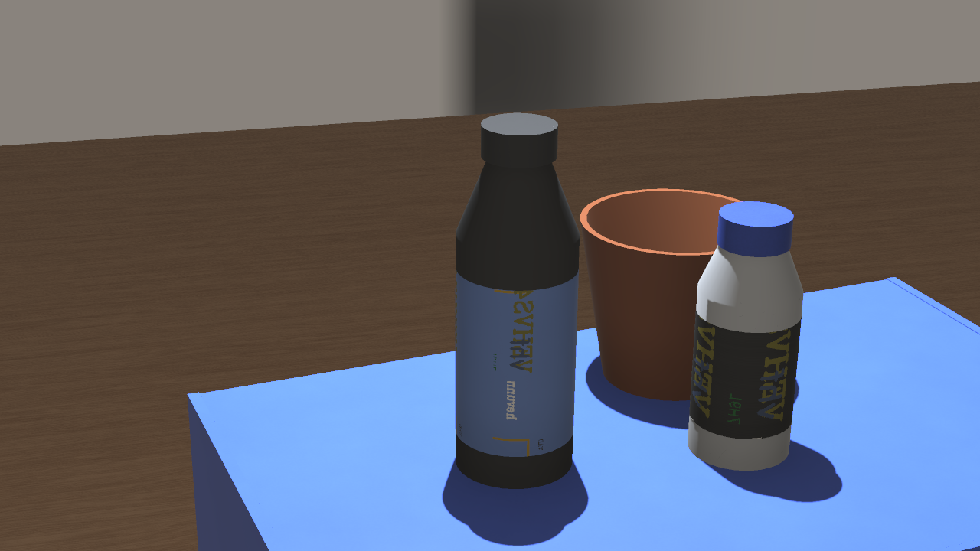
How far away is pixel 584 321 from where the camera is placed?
4028 mm

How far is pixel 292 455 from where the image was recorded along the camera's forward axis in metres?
0.67

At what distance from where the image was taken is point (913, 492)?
2.122ft

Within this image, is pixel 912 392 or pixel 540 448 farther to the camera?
pixel 912 392

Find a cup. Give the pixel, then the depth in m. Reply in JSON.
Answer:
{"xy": [649, 284], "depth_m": 0.691}

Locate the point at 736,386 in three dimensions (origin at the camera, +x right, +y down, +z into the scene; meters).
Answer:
(0.101, 0.045, 0.648)

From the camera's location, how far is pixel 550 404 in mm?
636

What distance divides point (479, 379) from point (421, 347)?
10.671 feet

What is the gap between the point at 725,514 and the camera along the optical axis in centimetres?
62.9

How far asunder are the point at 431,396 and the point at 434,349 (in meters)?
3.15

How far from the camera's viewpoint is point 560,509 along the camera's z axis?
0.63m

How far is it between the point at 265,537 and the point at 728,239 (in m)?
0.22

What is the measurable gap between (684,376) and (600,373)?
4.8cm

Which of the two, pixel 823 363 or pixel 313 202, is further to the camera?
pixel 313 202

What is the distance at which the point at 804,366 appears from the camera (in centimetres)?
75.6

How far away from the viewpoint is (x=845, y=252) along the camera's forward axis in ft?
14.73

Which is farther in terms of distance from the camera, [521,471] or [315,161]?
[315,161]

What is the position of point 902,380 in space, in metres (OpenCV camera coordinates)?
(0.194, 0.049, 0.743)
